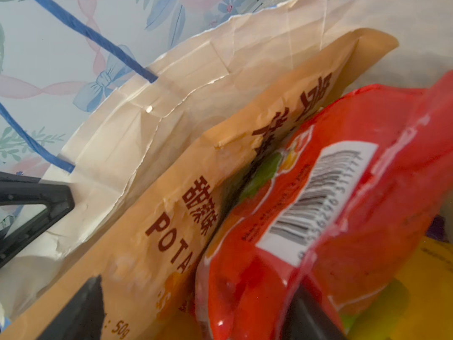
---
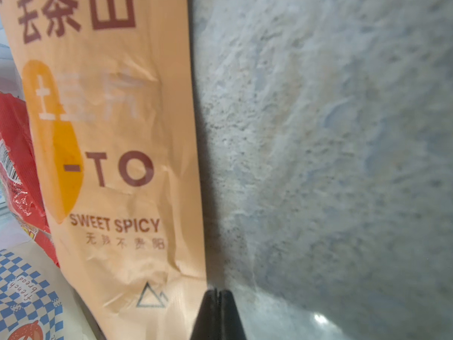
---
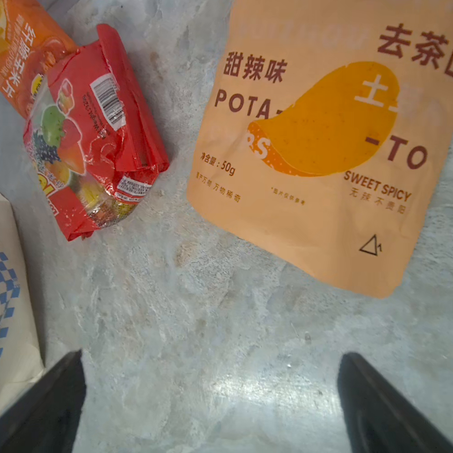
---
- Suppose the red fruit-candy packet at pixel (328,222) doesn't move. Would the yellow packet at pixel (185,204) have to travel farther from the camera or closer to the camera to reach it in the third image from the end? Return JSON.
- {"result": "closer"}
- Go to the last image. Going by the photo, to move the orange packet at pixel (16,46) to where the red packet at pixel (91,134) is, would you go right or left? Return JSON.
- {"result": "right"}
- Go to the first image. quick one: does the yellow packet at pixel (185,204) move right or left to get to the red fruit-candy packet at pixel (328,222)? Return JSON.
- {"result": "right"}
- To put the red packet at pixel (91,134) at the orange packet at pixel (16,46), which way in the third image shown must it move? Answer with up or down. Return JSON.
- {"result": "up"}
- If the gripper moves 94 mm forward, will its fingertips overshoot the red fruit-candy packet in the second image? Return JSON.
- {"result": false}
